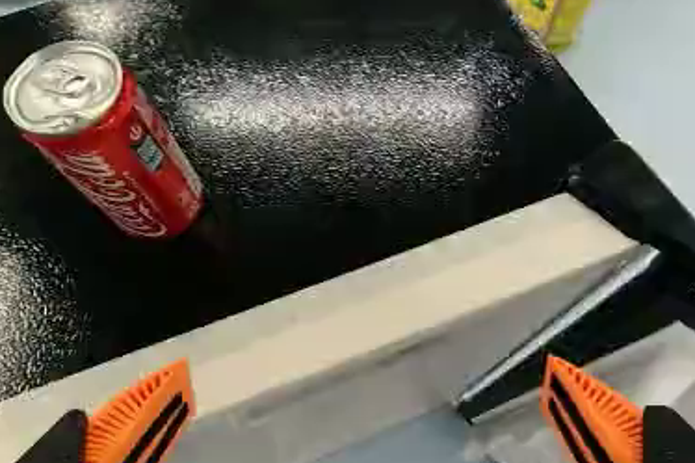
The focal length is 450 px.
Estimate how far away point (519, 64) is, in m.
0.34
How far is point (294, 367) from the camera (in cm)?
25.1
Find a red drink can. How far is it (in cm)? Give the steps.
Pixel: (114, 151)
Edge pixels: (70, 180), (150, 100)
Apparent size = sqrt((150 - 70)**2 + (180 - 100)**2) = 113 px
Real size ~ 5.8 cm
Distance from the camera = focal length * real size / apparent size = 450 * 5.8 / 113 = 23.1 cm
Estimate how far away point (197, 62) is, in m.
0.35
